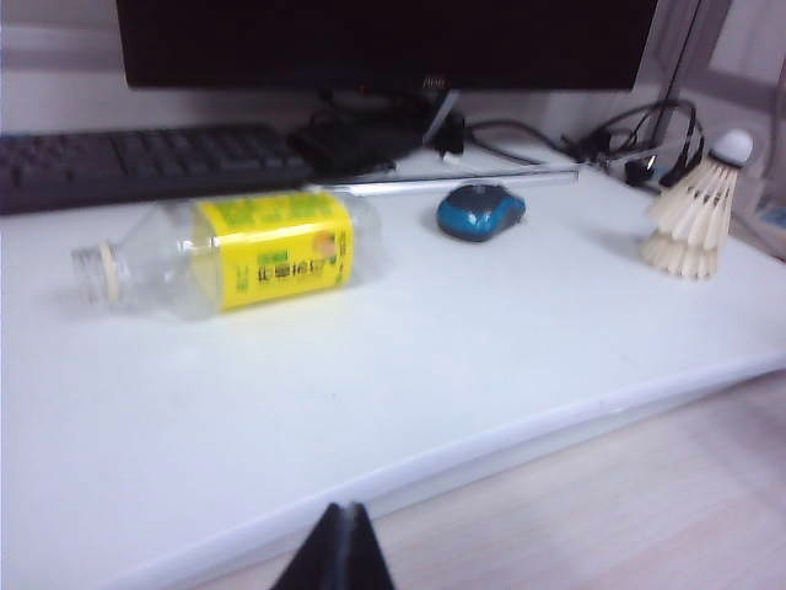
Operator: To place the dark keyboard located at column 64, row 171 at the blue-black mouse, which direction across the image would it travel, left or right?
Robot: right
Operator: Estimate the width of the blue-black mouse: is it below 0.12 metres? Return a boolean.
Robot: true
